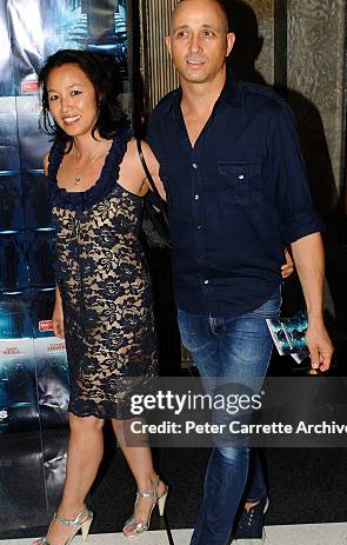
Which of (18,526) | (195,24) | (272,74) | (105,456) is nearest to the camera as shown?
(195,24)

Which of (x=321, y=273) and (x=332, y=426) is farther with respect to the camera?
(x=332, y=426)

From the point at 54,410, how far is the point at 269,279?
4.41 feet

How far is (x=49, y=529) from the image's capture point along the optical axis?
2316 mm

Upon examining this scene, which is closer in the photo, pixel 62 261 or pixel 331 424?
pixel 62 261

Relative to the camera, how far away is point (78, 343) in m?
2.21

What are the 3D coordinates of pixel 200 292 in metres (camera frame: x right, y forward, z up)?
(0.07, 2.03, -0.05)

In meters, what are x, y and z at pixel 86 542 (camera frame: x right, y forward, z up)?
(-0.25, 2.35, -0.76)

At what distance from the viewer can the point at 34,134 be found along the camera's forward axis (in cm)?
275

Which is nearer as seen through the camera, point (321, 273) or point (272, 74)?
point (321, 273)

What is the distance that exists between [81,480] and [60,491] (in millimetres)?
410

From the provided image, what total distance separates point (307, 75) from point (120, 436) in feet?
5.69

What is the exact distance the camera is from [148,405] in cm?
253

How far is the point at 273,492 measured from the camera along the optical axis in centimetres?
264

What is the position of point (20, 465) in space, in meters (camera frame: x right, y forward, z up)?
(-0.53, 2.88, -0.67)

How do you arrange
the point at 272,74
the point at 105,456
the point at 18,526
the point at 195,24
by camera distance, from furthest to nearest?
the point at 272,74 > the point at 105,456 > the point at 18,526 > the point at 195,24

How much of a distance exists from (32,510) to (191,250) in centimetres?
108

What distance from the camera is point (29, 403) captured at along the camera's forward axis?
3044 millimetres

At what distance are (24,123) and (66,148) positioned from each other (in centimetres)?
60

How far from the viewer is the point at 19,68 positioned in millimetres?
2691

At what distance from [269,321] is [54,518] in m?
0.88

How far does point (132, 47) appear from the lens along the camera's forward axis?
2.89 meters

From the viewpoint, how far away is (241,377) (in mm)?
1989
